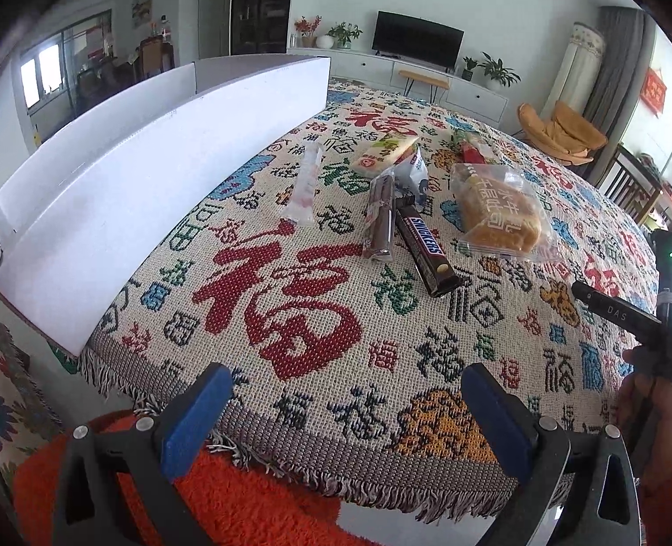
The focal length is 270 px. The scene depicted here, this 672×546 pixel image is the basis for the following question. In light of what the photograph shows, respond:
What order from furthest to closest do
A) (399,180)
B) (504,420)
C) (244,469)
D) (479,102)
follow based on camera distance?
(479,102) → (399,180) → (244,469) → (504,420)

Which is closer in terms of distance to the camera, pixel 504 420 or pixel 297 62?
pixel 504 420

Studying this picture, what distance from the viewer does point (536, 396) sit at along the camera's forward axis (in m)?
0.14

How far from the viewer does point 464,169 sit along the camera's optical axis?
0.24 m

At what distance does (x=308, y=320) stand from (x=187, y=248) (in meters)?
0.12

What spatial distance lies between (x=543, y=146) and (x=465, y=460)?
2044mm

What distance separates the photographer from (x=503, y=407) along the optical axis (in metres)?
0.07

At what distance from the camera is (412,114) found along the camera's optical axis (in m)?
0.45

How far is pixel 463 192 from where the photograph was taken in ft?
0.77

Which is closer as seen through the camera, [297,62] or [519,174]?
[519,174]

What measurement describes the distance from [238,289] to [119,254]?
0.331 ft

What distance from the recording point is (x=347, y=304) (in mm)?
177

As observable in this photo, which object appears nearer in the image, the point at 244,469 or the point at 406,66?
the point at 244,469

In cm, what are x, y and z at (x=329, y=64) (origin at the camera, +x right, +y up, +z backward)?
(-1.4, 33.2, -33.7)

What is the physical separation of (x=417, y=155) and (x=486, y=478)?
10.42 inches

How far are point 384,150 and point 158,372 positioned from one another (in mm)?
289

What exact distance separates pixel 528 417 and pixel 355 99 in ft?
1.89

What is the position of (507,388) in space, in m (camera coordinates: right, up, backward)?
(0.117, -0.077, -0.146)

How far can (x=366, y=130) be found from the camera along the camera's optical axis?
362 millimetres

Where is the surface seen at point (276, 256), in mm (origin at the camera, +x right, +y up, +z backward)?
(-44, 12, -198)

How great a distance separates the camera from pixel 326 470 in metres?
0.12

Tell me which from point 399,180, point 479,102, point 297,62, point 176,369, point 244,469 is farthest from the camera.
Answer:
point 479,102

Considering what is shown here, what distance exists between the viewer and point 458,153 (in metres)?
0.36
